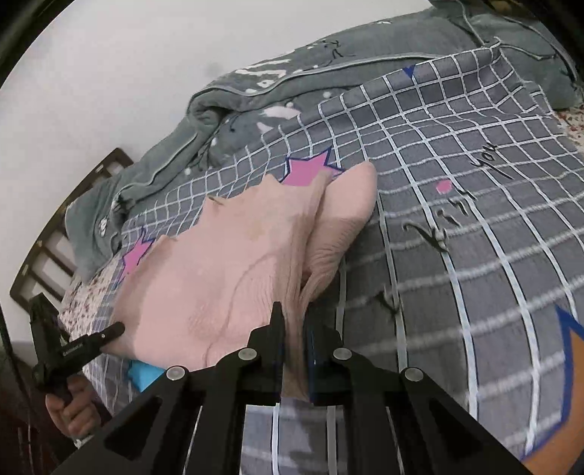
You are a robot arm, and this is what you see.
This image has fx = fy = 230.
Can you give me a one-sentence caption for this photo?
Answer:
A robot's gripper holds a pale pink cloth over a grey patterned blanket.
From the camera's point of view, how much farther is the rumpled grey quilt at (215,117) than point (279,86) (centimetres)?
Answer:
7.5cm.
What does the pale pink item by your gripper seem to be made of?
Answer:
Soft fabric
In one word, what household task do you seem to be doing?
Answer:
Folding
